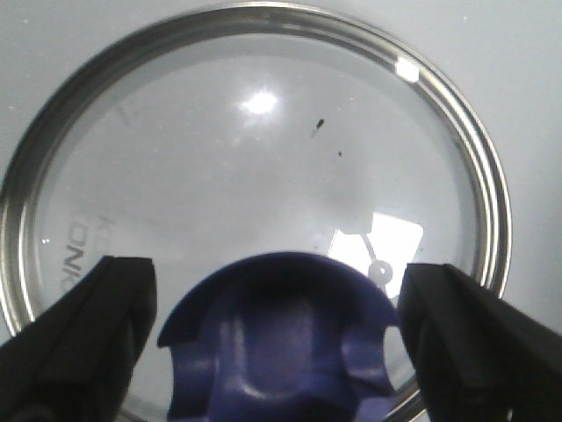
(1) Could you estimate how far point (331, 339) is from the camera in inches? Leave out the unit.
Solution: 4.3
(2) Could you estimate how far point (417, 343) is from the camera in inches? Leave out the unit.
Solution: 3.7
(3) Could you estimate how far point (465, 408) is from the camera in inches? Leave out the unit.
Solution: 2.8
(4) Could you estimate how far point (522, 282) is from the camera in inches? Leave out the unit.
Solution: 6.8
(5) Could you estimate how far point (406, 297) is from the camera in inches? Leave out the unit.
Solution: 4.0
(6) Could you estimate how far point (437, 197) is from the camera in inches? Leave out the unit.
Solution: 6.2
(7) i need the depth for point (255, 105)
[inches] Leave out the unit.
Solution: 5.6
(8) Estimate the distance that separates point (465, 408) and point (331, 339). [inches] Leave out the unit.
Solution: 1.7
